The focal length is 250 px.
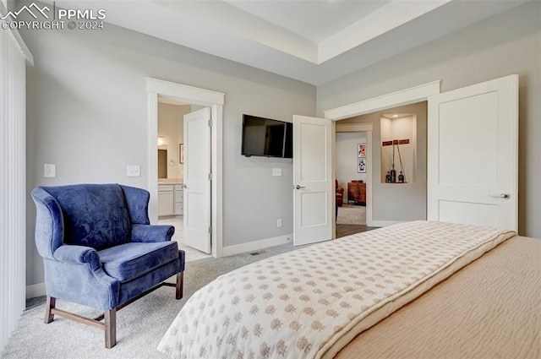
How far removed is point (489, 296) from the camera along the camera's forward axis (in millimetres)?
793

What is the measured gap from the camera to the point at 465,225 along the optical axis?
5.90 feet

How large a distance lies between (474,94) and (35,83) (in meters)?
4.18

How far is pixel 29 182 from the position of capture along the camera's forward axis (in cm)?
224

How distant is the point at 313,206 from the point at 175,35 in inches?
117

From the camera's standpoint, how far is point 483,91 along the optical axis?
2475mm

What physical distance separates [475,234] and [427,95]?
6.88 feet

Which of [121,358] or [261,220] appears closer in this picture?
[121,358]

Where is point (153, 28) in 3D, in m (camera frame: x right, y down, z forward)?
(-1.25, -1.61, 2.68)

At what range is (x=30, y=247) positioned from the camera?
2262 millimetres

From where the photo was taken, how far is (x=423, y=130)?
519 centimetres

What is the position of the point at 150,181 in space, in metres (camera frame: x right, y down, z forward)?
(-1.34, 0.02, 2.82)

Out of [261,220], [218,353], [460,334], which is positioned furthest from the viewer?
[261,220]

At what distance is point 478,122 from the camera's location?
8.27ft

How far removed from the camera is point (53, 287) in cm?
179

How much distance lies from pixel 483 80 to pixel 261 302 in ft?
10.5

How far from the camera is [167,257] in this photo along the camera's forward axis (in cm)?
204

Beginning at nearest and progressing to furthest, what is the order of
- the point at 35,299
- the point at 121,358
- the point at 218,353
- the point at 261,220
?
the point at 218,353
the point at 121,358
the point at 35,299
the point at 261,220

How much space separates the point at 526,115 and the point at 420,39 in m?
1.36

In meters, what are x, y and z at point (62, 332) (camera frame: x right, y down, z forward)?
(-1.43, 1.05, 1.74)

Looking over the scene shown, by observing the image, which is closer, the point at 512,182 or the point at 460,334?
the point at 460,334

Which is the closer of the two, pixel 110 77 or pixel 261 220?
pixel 110 77

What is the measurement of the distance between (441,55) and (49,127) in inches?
164
